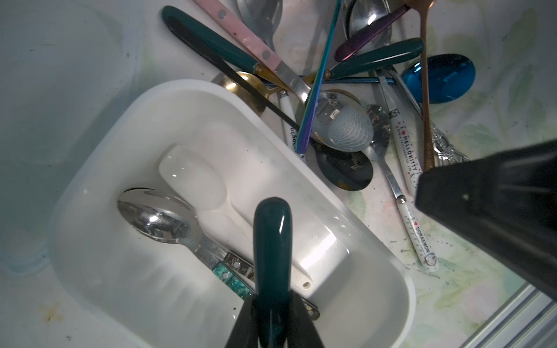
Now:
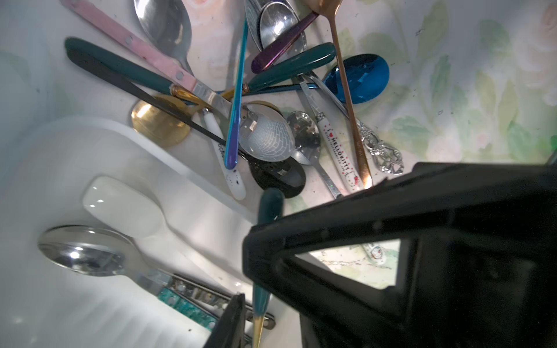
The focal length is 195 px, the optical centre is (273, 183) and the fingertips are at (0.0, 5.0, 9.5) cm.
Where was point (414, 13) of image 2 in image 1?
[503, 18]
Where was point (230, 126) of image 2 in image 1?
[306, 111]
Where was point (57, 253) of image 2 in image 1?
[135, 214]
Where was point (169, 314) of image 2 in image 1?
[219, 289]
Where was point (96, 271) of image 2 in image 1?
[166, 236]
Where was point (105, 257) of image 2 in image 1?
[175, 224]
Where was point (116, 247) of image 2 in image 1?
[184, 216]
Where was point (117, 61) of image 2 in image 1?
[209, 34]
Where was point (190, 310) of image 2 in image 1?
[240, 288]
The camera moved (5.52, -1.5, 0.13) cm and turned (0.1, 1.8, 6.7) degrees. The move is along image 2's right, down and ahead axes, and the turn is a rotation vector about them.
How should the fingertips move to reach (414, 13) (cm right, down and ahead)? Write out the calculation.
In image 1: (503, 18)
Lens distortion: small
Without the rotation = (503, 18) rotated by (-0.1, -1.8, -6.7) degrees = (469, 0)
Parallax in x = 469 − 414 = 55 px
Pixels from centre = 469 − 273 = 196 px
Depth = (focal length × move right − pixels from centre × move ahead) ÷ parallax = (195 × 5.52 − 196 × 0.13) ÷ 55 = (1076.4 − 25.48) ÷ 55 = 1050.92 ÷ 55 = 19.1 cm
Right of the camera ≈ 13.8 cm
Down from the camera ≈ -15.6 cm
Offset = (right, down, depth) − fingertips = (13.8, -15.6, 19.1) − (0.0, 5.0, 9.5) = (13.8, -20.6, 9.6) cm
Would the fingertips close on that exact spot? no
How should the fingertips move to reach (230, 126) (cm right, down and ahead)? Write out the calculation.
In image 1: (306, 111)
Lens distortion: small
Without the rotation = (306, 111) rotated by (-0.1, -1.8, -6.7) degrees = (291, 109)
Parallax in x = 291 − 230 = 61 px
Pixels from centre = 291 − 273 = 18 px
Depth = (focal length × move right − pixels from centre × move ahead) ÷ parallax = (195 × 5.52 − 18 × 0.13) ÷ 61 = (1076.4 − 2.34) ÷ 61 = 1074.06 ÷ 61 = 17.6 cm
Right of the camera ≈ -3.9 cm
Down from the camera ≈ -4.9 cm
Offset = (right, down, depth) − fingertips = (-3.9, -4.9, 17.6) − (0.0, 5.0, 9.5) = (-3.9, -9.9, 8.1) cm
Would the fingertips close on that exact spot? no
